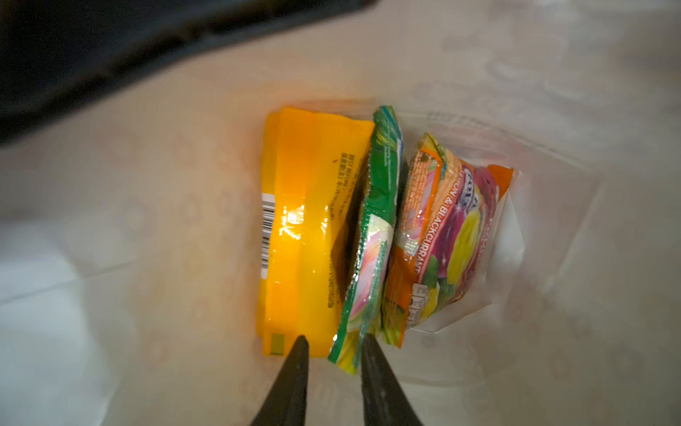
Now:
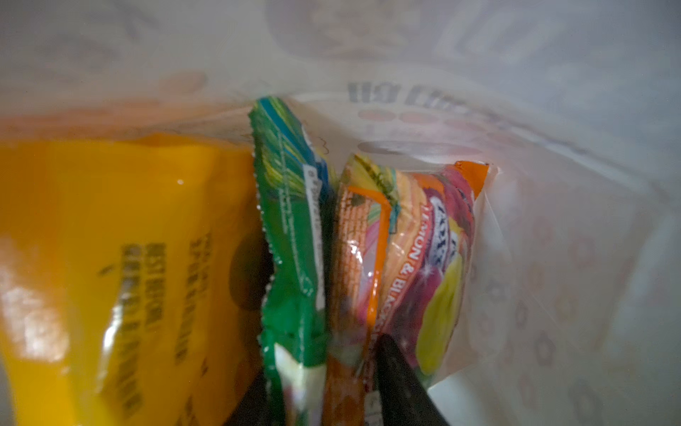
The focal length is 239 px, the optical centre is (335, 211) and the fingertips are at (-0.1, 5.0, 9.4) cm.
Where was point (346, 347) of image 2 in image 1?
[408, 241]
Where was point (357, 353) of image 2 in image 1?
[414, 246]
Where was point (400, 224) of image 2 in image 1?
[446, 174]
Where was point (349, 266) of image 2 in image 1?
[416, 192]
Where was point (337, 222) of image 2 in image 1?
[411, 170]
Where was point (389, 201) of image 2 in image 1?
[441, 160]
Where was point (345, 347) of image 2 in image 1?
[407, 241]
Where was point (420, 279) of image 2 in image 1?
[454, 211]
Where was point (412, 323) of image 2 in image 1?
[448, 244]
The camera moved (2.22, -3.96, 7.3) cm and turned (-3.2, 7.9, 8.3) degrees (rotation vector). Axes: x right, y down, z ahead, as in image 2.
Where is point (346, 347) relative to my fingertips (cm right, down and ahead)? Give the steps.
Match in image 1: (408, 241)
Lens distortion: small
Without the rotation = (408, 241) rotated by (3.2, -7.9, -8.3) degrees = (376, 219)
Shift in y = 219 - 347 = -128 px
Pixels from centre = 219 - 211 = 8 px
Depth = (focal length * move down - pixels from centre * move ahead) / shift = (239 * (-3.96) - 8 * 7.3) / (-128) = (-946.44 - 58.4) / (-128) = -1004.84 / (-128) = 7.9 cm
Right of the camera ≈ 0.4 cm
Down from the camera ≈ 4.2 cm
Offset = (right, down, depth) - fingertips = (0.4, 4.2, 7.9) - (-0.1, 5.0, 9.4) = (0.5, -0.8, -1.5) cm
Would closing now pinch that exact spot? maybe
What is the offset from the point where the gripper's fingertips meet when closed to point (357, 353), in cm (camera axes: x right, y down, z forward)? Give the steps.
Match in image 1: (414, 246)
Lens distortion: small
Without the rotation = (414, 246) rotated by (3.2, -7.9, -8.3) degrees = (382, 223)
Shift in y = 223 - 353 = -130 px
Pixels from centre = 223 - 211 = 12 px
Depth = (focal length * move down - pixels from centre * move ahead) / shift = (239 * (-3.96) - 12 * 7.3) / (-130) = (-946.44 - 87.6) / (-130) = -1034.04 / (-130) = 8.0 cm
Right of the camera ≈ 0.7 cm
Down from the camera ≈ 4.4 cm
Offset = (right, down, depth) - fingertips = (0.7, 4.4, 8.0) - (-0.1, 5.0, 9.4) = (0.8, -0.6, -1.4) cm
Would closing now pinch that exact spot? maybe
